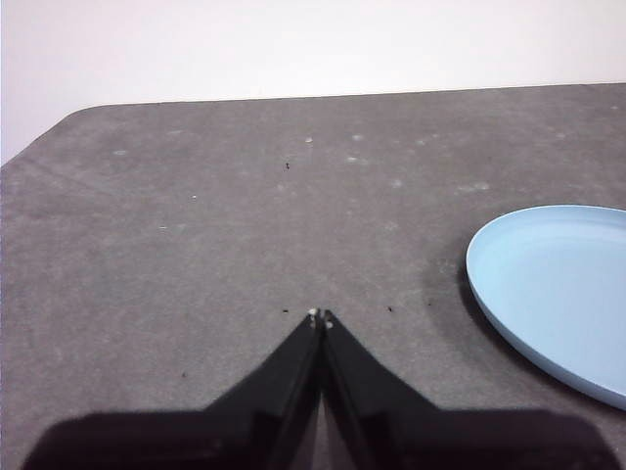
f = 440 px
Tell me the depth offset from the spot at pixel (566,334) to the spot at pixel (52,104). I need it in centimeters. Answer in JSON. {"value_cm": 45}
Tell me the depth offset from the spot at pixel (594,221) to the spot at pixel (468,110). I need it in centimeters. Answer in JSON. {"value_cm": 30}
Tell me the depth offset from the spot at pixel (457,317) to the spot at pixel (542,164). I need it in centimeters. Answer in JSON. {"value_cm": 20}
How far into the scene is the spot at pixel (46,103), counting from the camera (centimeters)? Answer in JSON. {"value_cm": 73}
